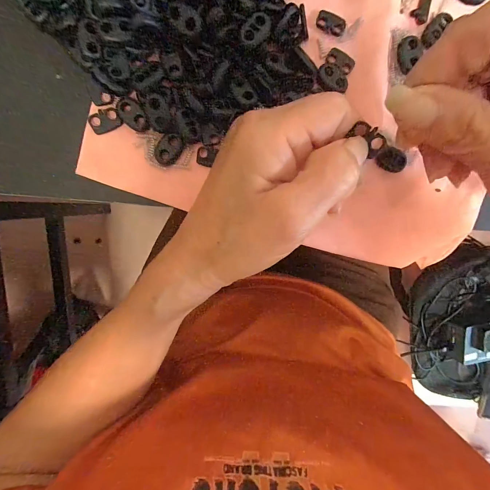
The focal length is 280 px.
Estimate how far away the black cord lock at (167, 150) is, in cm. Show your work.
Edge pixels: (179, 136), (160, 165)
True size ≈ 2.2 cm
Size in the image = sqrt((179 - 160)^2 + (165 - 136)^2) = 35 px
Distance = focal length * true size / size in the image = 280 * 2.2 / 35 = 17.6 cm
